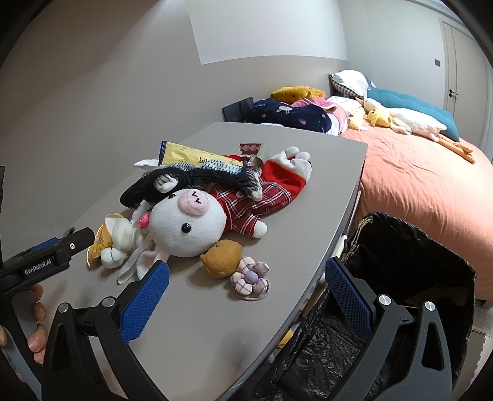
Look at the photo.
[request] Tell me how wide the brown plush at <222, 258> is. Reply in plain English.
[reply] The brown plush at <222, 258>: about 1.8 inches.
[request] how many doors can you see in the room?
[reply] there is one door.
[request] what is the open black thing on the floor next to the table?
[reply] a bin with a black bag
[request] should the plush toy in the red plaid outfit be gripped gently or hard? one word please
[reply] gently
